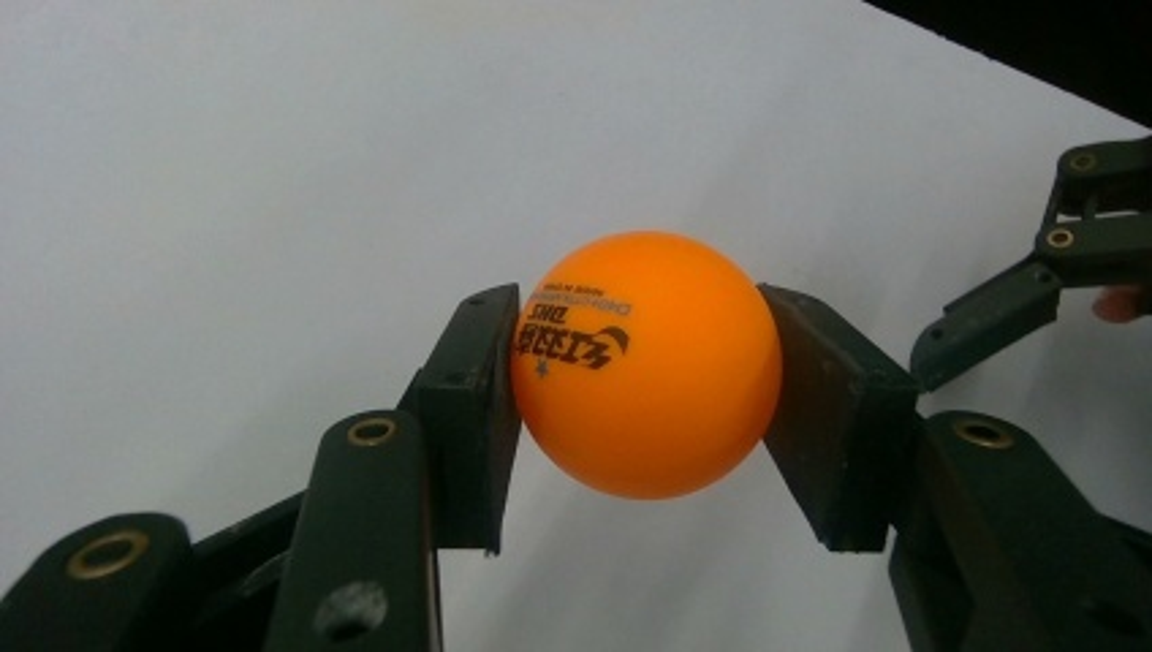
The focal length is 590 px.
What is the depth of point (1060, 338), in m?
0.209
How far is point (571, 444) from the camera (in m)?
0.072
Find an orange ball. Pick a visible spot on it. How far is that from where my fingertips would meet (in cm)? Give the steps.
Where the fingertips would meet: at (628, 336), depth: about 11.2 cm
Orange ball: at (645, 346), depth: about 6.9 cm
Ahead = object depth - fingertip depth = 6.9 - 11.2 = -4.3 cm
Right of the fingertips: about -0.2 cm
Down from the fingertips: about 0.0 cm
Total distance = sqrt(ahead^2 + right^2 + down^2) = sqrt((-4.3)^2 + (-0.2)^2 + 0.0^2) = 4.3 cm
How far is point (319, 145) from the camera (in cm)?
20.8
